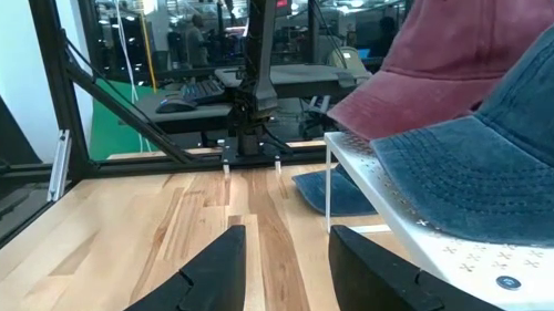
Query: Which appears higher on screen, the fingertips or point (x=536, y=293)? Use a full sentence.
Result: The fingertips are higher in the picture.
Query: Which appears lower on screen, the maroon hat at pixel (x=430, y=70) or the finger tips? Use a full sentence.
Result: The finger tips are lower in the photo.
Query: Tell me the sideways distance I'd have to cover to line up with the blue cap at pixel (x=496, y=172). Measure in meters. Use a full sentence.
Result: The off-center distance of the blue cap at pixel (x=496, y=172) from the gripper centerline is 0.128 meters to the right.
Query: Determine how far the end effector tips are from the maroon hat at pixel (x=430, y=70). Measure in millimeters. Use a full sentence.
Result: Measured from the fingertips, the maroon hat at pixel (x=430, y=70) is 318 millimeters away.
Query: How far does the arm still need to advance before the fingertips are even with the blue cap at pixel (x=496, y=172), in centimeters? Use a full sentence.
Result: Depth-wise, along the approach, the blue cap at pixel (x=496, y=172) lies in front of the fingers by 10.1 centimeters.
